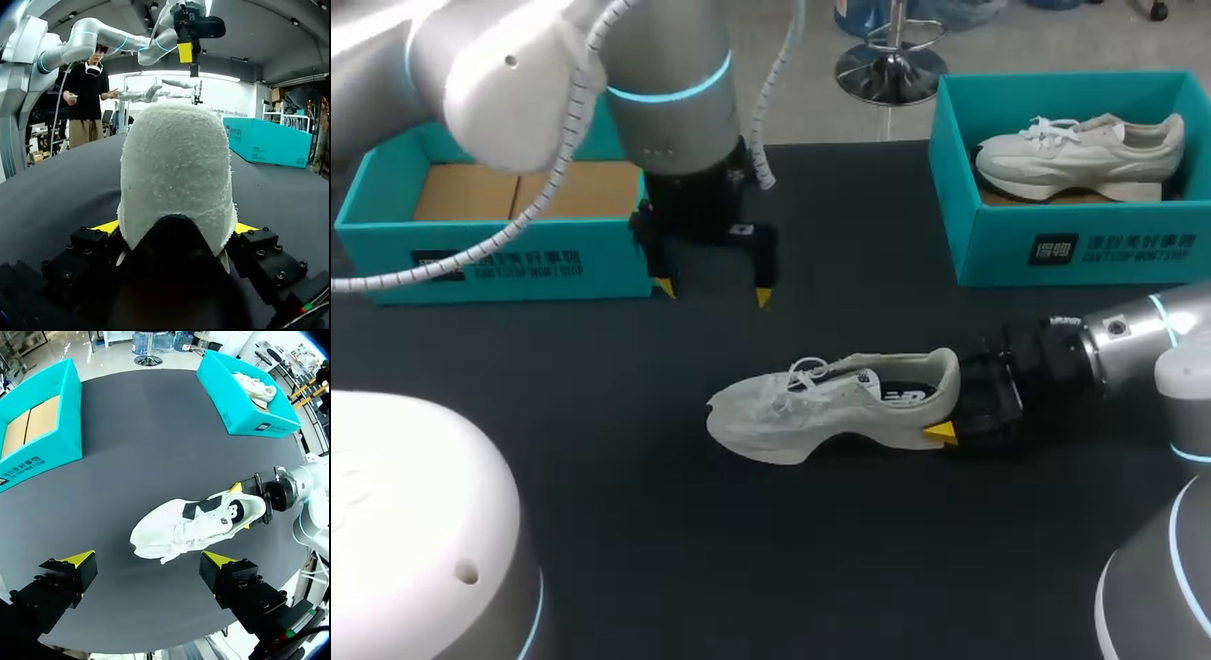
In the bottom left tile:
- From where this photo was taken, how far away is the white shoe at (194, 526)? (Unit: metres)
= 0.25
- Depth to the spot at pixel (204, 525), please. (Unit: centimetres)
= 25
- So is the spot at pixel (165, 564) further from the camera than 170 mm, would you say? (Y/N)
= Y
